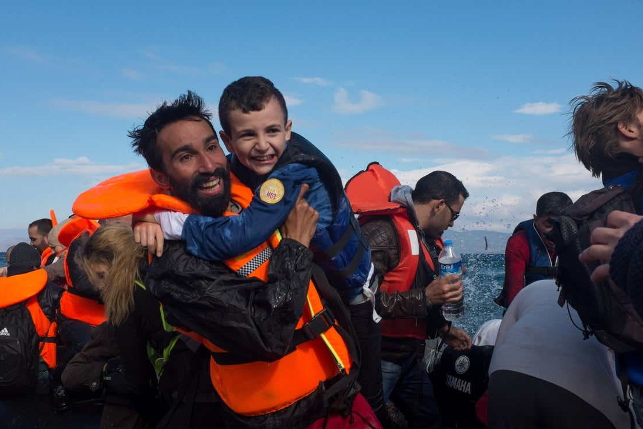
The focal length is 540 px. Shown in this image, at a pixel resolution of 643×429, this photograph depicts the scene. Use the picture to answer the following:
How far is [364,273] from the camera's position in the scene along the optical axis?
2960 mm

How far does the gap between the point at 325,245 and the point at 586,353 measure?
4.67ft

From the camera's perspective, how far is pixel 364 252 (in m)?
2.98

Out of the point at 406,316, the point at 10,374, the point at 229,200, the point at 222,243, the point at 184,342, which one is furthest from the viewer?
the point at 10,374

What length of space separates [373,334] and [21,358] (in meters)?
3.87

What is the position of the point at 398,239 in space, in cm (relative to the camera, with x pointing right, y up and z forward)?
(57, -18, 404)

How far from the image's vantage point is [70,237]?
5.76 m

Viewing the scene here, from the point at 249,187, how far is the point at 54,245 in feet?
19.0

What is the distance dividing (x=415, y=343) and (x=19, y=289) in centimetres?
396

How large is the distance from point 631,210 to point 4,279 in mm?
5601

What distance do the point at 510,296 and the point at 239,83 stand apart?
159 inches

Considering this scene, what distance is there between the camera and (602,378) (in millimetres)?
2653

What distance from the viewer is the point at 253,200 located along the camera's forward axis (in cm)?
237

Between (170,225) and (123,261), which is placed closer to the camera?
(170,225)

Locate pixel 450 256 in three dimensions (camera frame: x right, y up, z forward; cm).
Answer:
(102, -33, 425)

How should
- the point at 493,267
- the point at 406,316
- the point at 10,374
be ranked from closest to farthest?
the point at 406,316 → the point at 10,374 → the point at 493,267

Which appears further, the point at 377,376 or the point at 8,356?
the point at 8,356

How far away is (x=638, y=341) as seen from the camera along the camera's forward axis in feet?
7.32

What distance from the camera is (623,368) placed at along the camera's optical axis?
2387 millimetres

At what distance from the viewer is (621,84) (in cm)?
305

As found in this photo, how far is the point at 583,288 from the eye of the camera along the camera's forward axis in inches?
94.8

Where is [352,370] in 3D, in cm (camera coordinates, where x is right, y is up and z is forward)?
(14, -72, 251)
